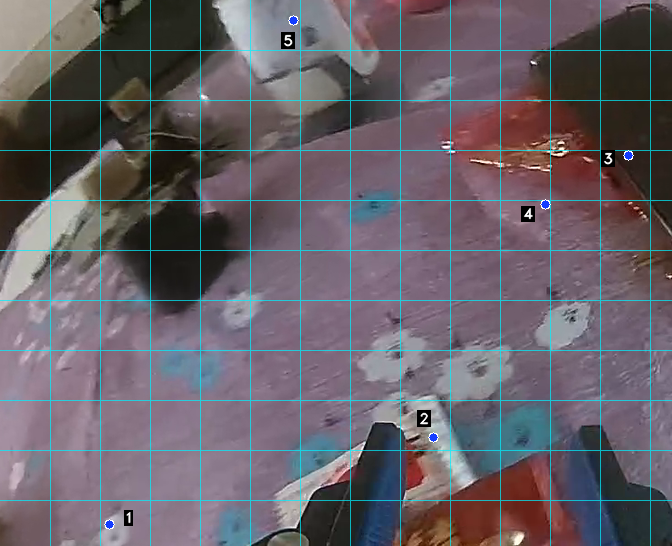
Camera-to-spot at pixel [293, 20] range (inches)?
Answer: approx. 12in
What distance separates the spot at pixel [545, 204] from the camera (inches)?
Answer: approx. 8in
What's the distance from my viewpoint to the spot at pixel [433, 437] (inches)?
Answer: approx. 7in
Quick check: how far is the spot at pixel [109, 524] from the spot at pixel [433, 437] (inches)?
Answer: approx. 7in
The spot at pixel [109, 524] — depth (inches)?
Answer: approx. 10in
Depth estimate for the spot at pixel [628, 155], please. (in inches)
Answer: approx. 7in
